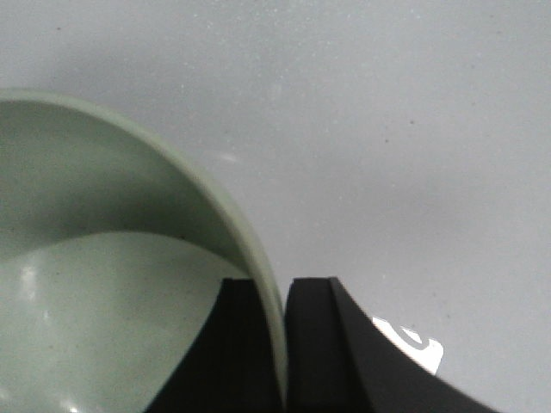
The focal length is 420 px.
Tell me if the point at (319, 67) is nearer to the camera than 10 in.
yes
So how far is the point at (76, 14) from the point at (304, 369)? (in inches) Digits only.
7.1
Of the point at (74, 263) and the point at (76, 14), which has the smaller depth?
point at (74, 263)
What's the camera depth reading for the point at (350, 351)? (in inches) Digits only.
3.2
How far does the point at (392, 388) lie from the point of view of this shot? (in inches) Digits only.
2.8
camera to the point at (458, 241) distance pls
(in inches) Digits only.
6.7
